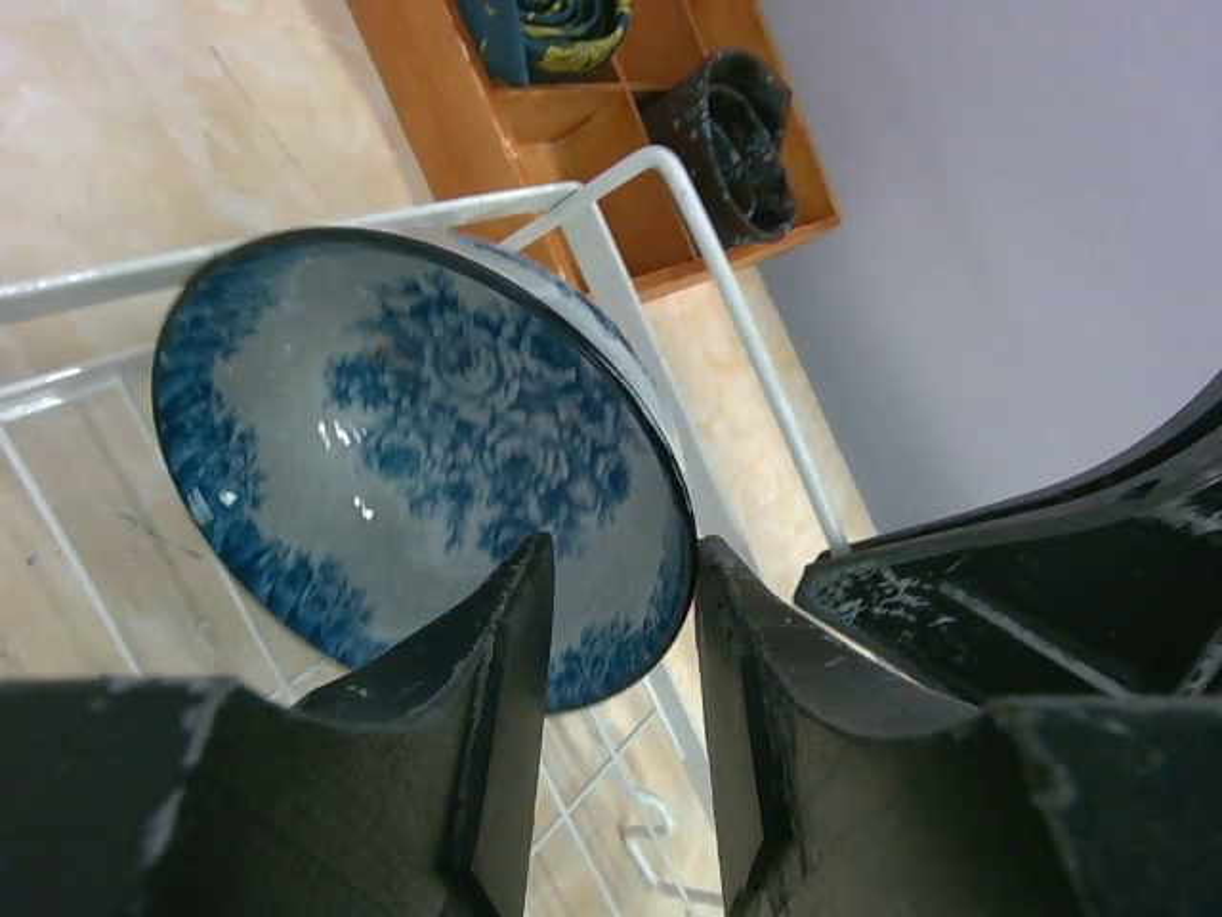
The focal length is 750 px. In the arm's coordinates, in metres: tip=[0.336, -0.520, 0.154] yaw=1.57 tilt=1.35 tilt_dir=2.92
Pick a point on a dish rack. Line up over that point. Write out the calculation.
Dish rack: at (111, 383)
Spot straight below the gripper: (606, 561)
Offset right in the picture ≈ -0.082 m
Offset up in the picture ≈ 0.061 m
Picture right, in the arm's axes = (cos(yaw), sin(yaw)) = (cos(1.57), sin(1.57)) = (0.001, 1.000)
Picture up, in the arm's axes = (-sin(yaw), cos(yaw)) = (-1.000, 0.001)
Move = offset right × picture right + offset up × picture up = -0.082 × (0.001, 1.000) + 0.061 × (-1.000, 0.001) = (-0.061, -0.082) m
New position = tip + move = (0.336, -0.520) + (-0.061, -0.082) = (0.275, -0.602) m
Distance to move = √((-0.061)² + (-0.082)²) = 0.102 m
Lined up to begin with (within 0.02 m)? 0.102 ≥ 0.02, so no
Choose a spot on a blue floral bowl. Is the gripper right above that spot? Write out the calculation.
Blue floral bowl: at (384, 405)
Spot straight below the gripper: (606, 561)
Offset right in the picture ≈ -0.040 m
Offset up in the picture ≈ 0.033 m
Picture right, in the arm's axes = (cos(yaw), sin(yaw)) = (cos(1.57), sin(1.57)) = (0.001, 1.000)
Picture up, in the arm's axes = (-sin(yaw), cos(yaw)) = (-1.000, 0.001)
Move = offset right × picture right + offset up × picture up = -0.040 × (0.001, 1.000) + 0.033 × (-1.000, 0.001) = (-0.033, -0.040) m
New position = tip + move = (0.336, -0.520) + (-0.033, -0.040) = (0.303, -0.560) m
Distance to move = √((-0.033)² + (-0.040)²) = 0.052 m
Lined up (within 0.02 m)? 0.052 ≥ 0.02, so no
